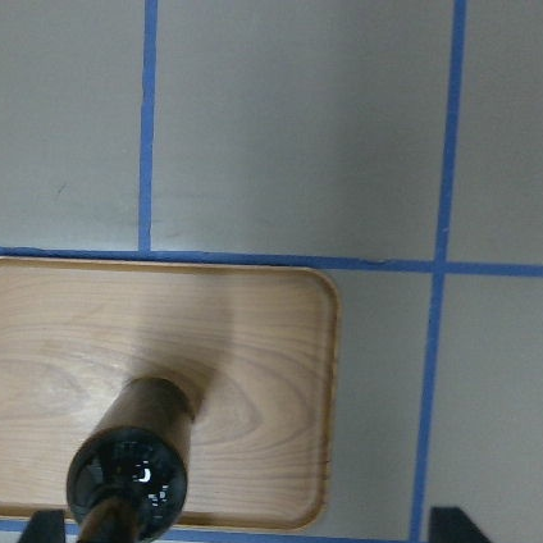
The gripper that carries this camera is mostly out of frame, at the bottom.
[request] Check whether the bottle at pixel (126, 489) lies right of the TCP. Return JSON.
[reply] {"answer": false}
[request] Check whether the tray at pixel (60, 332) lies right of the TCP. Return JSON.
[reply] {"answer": false}
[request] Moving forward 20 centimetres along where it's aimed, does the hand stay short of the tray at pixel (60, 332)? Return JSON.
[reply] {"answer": true}
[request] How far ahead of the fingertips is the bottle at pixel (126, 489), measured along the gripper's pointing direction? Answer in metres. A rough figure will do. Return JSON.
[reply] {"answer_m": 0.16}
